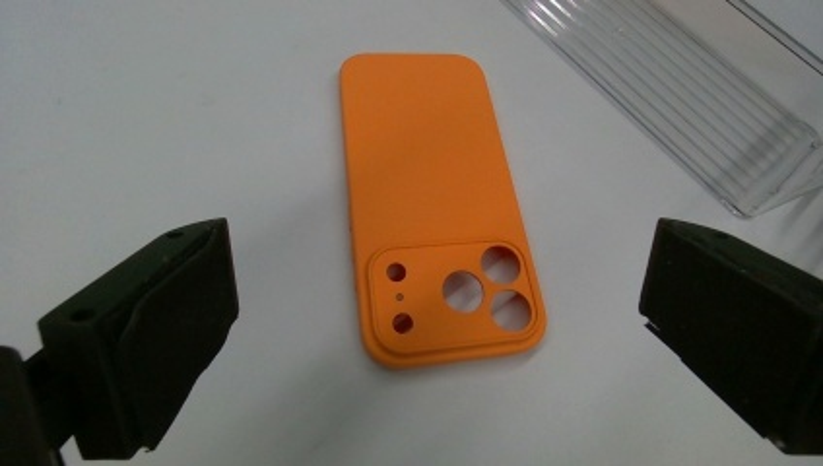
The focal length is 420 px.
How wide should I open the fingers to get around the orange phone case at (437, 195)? Roughly 74 mm
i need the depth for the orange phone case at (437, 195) Roughly 185 mm
